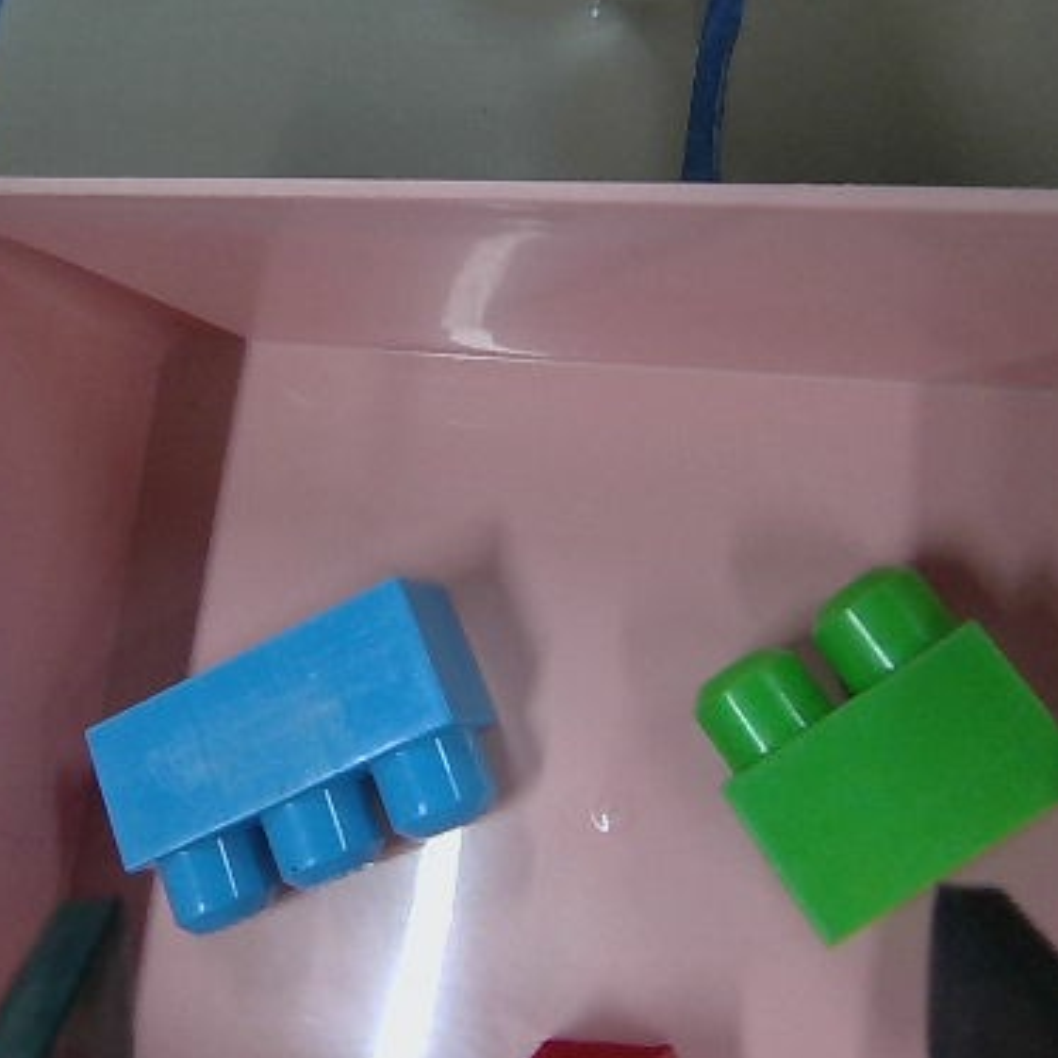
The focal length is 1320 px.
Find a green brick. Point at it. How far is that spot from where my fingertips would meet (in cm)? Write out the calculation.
Where the fingertips would meet: at (521, 920), depth ≈ 16.0 cm
Green brick: at (875, 793), depth ≈ 26.6 cm
Forward = object depth - fingertip depth = 26.6 - 16.0 = 10.6 cm
Right of the fingertips ≈ 8.0 cm
Down from the fingertips ≈ 1.3 cm
Distance = sqrt(forward^2 + right^2 + down^2) = sqrt(10.6^2 + 8.0^2 + 1.3^2) = 13.3 cm
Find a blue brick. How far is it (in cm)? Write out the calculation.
Pixel: (233, 779)
Edge pixels: (116, 835), (480, 679)
Apparent size = sqrt((480 - 116)^2 + (835 - 679)^2) = 396 px
Actual size ≈ 9.8 cm
Distance = focal length * actual size / apparent size = 1320 * 9.8 / 396 = 32.7 cm
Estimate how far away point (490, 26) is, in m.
0.371
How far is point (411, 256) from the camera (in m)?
0.286
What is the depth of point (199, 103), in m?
0.403
